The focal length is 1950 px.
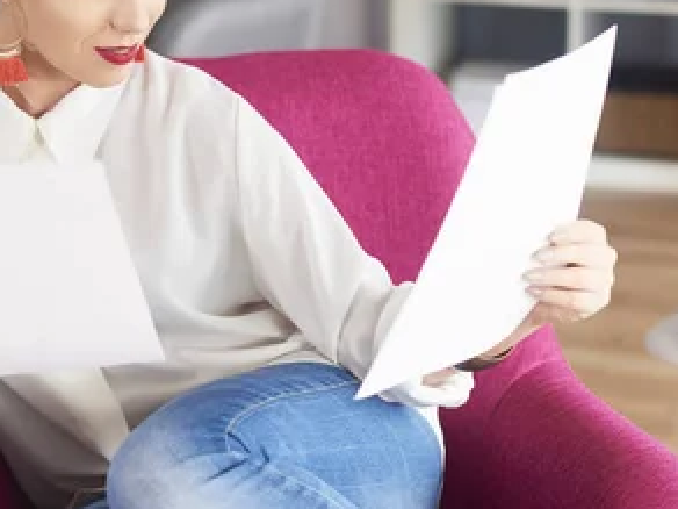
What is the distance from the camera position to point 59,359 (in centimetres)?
154

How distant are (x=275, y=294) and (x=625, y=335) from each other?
60.7 inches

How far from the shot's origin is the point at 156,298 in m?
1.75

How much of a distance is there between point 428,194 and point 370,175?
6cm

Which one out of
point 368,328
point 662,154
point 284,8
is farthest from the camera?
point 662,154

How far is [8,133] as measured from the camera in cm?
172

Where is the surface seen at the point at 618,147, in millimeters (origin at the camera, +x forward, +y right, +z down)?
(3919, 562, -215)

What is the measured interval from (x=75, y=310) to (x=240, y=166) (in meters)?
0.28

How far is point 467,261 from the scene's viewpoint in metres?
1.49

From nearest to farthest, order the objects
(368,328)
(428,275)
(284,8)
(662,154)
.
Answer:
1. (428,275)
2. (368,328)
3. (284,8)
4. (662,154)

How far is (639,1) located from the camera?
379 cm

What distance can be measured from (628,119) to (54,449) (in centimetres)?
232

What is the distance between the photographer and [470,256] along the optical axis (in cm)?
149

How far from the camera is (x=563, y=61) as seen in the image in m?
1.46

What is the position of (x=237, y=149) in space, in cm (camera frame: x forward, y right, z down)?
(173, -9, -9)

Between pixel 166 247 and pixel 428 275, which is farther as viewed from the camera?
pixel 166 247

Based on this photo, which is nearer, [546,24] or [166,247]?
[166,247]

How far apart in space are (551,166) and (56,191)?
39 centimetres

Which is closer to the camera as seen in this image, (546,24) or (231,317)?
(231,317)

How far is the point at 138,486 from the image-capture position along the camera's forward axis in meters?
1.61

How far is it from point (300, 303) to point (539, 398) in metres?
0.24

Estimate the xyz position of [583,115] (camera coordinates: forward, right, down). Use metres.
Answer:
(1.55, 0.19, -0.11)

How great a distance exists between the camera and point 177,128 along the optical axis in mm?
1744
